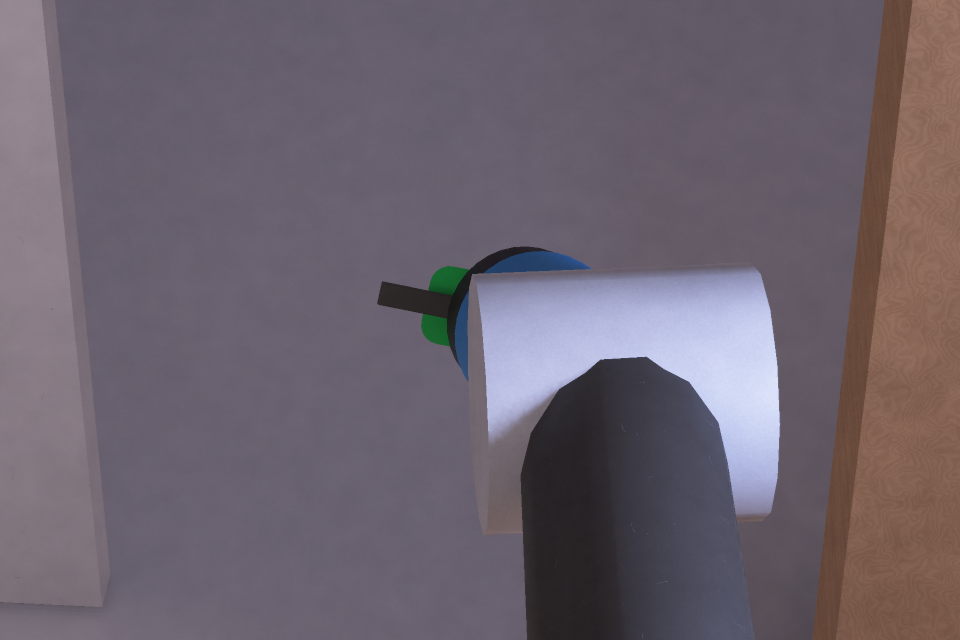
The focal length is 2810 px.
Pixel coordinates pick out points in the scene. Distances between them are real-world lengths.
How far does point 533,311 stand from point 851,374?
0.884 m

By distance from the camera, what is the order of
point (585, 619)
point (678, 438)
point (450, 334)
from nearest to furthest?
point (585, 619), point (678, 438), point (450, 334)

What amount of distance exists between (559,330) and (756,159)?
2.174 meters

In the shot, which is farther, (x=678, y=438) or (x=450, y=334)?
(x=450, y=334)

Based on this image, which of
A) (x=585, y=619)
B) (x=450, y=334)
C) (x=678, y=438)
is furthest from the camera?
(x=450, y=334)

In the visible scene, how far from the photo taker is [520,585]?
8.308 feet

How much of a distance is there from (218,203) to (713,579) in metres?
2.209

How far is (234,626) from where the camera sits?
8.159ft

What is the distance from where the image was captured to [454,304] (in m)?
1.120

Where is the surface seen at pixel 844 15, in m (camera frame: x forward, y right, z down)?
(3.316, 0.431, -0.360)

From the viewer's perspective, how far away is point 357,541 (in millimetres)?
2577

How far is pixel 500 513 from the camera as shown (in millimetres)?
937

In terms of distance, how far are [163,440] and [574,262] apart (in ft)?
5.426

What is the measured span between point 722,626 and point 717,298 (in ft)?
0.531

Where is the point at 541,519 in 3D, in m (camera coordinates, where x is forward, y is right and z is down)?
(0.872, 0.019, 0.062)

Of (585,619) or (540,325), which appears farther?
(540,325)

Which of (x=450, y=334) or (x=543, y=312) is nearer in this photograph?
(x=543, y=312)

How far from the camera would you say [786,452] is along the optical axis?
2683 mm

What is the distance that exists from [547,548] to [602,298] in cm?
11.4

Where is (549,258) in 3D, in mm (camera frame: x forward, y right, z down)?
(1078, 27, -24)

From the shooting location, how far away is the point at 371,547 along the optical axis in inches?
101.20

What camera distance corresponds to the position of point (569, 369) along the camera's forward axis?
921 millimetres

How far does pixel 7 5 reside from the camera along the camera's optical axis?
2121 mm
